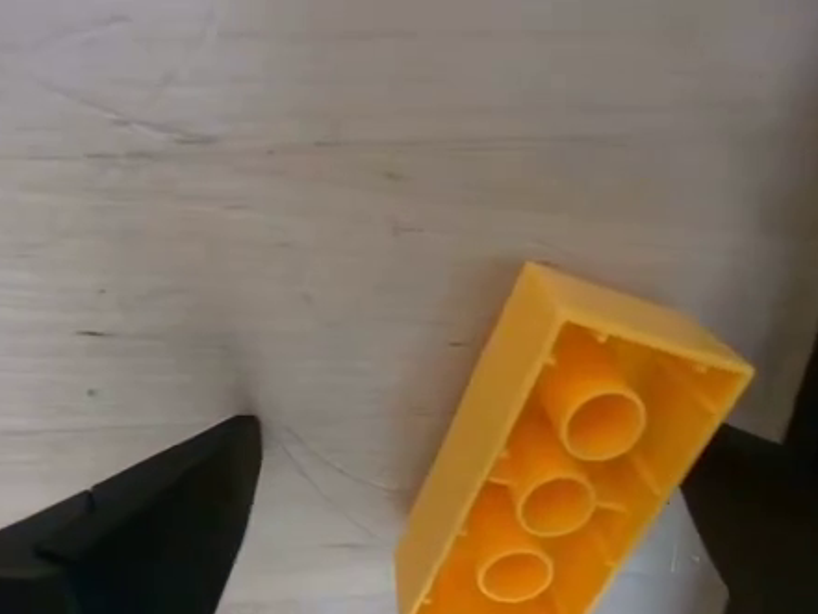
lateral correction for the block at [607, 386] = right
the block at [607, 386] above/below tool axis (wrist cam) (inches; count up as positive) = 0.8
